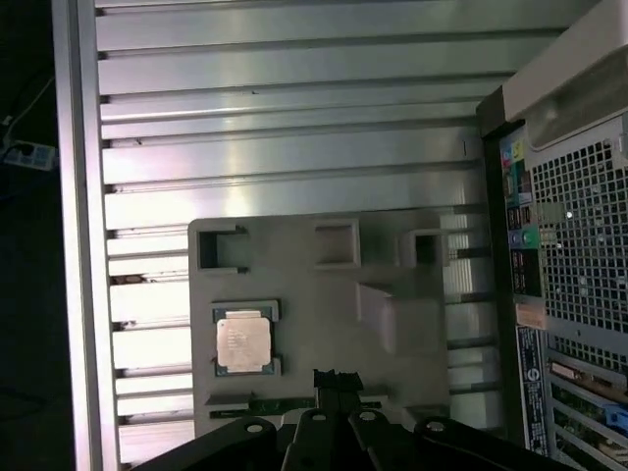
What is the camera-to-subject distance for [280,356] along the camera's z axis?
1.076 feet

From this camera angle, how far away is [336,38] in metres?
0.349

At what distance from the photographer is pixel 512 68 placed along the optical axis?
0.352 metres

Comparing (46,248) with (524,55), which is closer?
(524,55)

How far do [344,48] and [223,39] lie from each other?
0.359ft

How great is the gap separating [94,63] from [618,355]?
44.6cm

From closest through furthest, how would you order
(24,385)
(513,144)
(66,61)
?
(513,144) < (66,61) < (24,385)

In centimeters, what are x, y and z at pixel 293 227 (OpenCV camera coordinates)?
(-1.7, -1.1, 33.3)

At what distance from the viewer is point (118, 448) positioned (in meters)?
0.328

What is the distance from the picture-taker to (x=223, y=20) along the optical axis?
345 mm

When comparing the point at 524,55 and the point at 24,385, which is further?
the point at 24,385

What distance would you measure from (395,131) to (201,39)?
19.2 cm

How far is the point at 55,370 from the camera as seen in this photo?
1.112 meters

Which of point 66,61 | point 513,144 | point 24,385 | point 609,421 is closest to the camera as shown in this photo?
point 609,421

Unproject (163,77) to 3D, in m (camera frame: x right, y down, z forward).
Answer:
(-0.133, -0.145, 0.341)

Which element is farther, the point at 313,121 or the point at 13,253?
the point at 13,253

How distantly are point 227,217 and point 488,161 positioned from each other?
0.753 ft

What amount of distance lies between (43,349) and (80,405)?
3.266 ft

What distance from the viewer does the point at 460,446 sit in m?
0.097

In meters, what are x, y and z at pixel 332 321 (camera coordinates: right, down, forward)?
(0.016, 0.069, 0.332)

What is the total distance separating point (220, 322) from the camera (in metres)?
0.313

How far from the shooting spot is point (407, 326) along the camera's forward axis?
0.194 m

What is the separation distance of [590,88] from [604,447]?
0.226 meters
